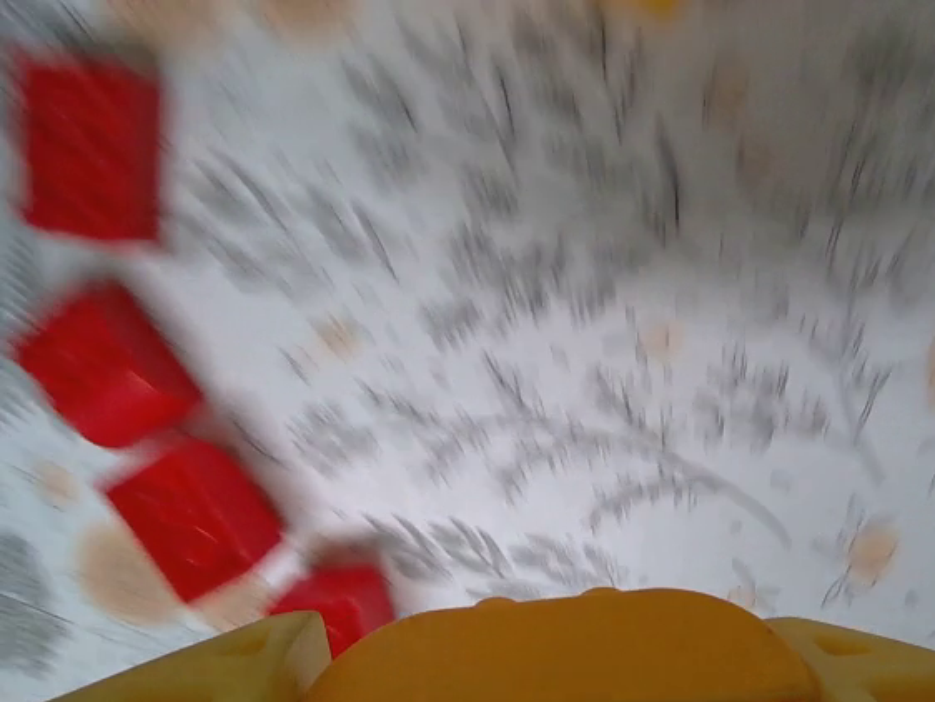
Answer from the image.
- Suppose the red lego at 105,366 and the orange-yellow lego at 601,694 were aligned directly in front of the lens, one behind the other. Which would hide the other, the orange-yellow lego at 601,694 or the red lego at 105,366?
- the orange-yellow lego
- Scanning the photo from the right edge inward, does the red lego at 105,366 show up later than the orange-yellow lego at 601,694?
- yes
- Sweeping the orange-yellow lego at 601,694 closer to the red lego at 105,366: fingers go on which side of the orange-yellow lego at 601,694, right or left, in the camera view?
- right
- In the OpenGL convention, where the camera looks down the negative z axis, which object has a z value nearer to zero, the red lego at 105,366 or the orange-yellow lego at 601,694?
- the orange-yellow lego
